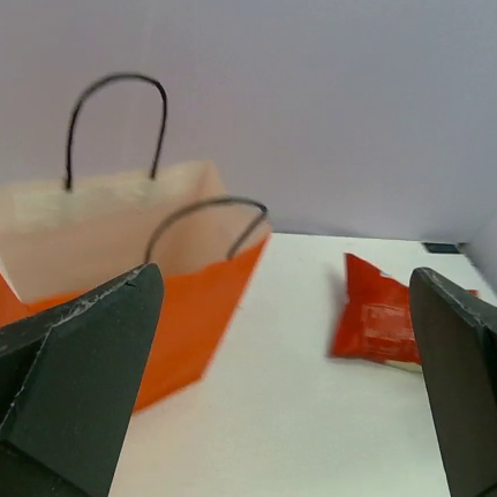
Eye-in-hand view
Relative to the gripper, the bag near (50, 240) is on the left.
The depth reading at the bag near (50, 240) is 39 centimeters.
